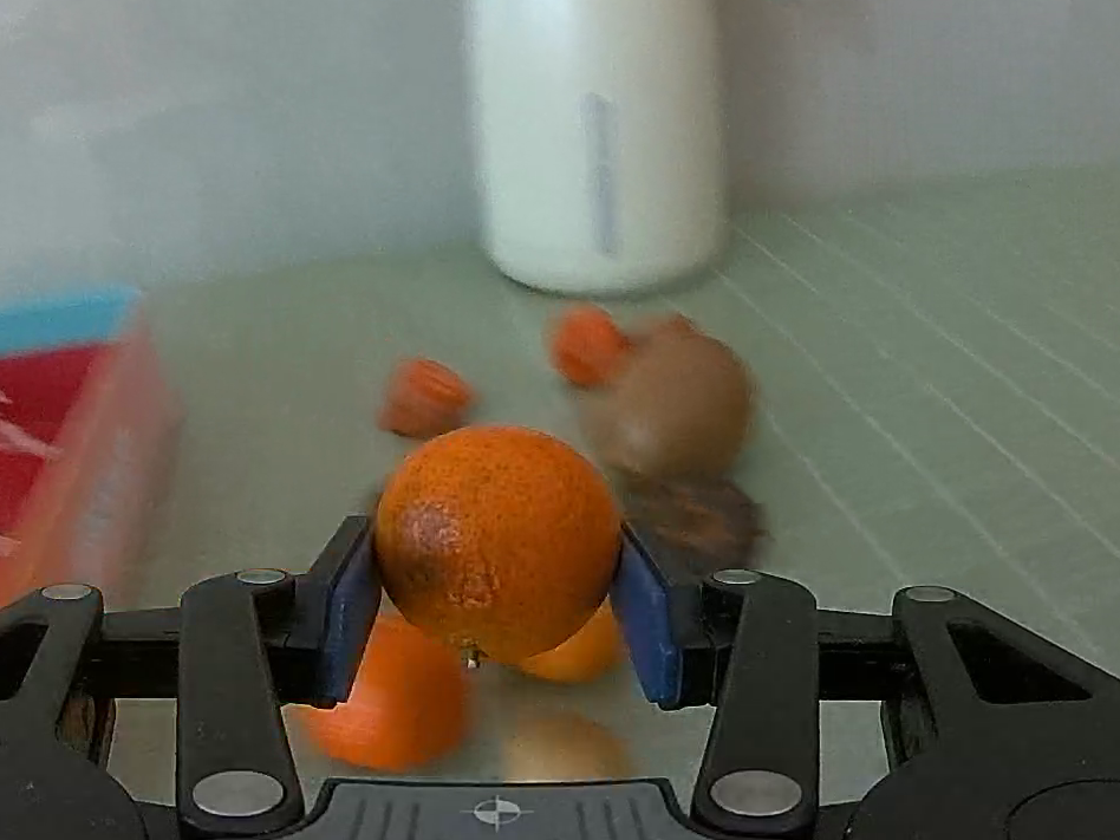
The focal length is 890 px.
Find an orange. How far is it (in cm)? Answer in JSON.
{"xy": [495, 525], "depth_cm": 11.9}
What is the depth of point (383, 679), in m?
0.181
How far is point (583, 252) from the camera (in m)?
0.424
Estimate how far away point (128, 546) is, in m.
0.266
